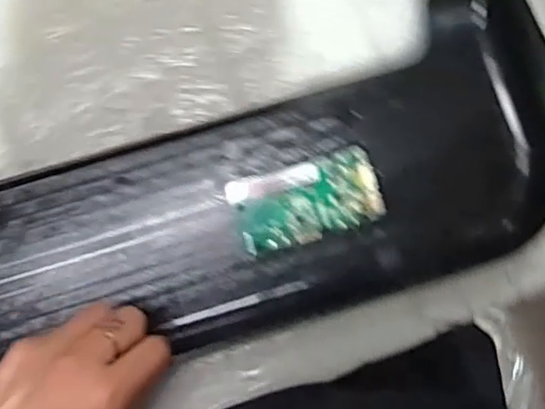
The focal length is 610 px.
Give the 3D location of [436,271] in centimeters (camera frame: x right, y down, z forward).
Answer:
(10.8, 4.3, 41.2)

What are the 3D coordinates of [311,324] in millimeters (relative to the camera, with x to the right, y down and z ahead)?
(26, 78, 414)

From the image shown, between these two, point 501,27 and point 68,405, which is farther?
point 501,27

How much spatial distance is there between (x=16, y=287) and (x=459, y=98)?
1.056 ft

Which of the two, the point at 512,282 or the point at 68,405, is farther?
the point at 512,282

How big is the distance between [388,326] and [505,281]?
8.1 cm

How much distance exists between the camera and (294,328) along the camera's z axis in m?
0.414

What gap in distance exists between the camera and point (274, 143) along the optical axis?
41.2 centimetres

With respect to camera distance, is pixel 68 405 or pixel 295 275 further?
pixel 295 275

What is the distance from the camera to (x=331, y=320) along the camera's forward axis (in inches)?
16.29

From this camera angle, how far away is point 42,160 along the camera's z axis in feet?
1.374

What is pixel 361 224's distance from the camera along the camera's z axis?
41.3 centimetres

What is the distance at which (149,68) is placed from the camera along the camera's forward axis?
0.424 m

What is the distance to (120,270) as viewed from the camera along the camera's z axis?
16.28 inches

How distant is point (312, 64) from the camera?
16.61 inches

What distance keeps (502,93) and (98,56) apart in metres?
0.278

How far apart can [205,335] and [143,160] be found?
0.123 m

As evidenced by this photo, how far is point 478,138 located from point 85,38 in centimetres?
27.8

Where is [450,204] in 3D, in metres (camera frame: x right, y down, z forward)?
(0.119, -0.001, 0.413)

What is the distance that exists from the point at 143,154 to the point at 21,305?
12.6cm

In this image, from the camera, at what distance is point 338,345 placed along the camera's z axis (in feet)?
1.361
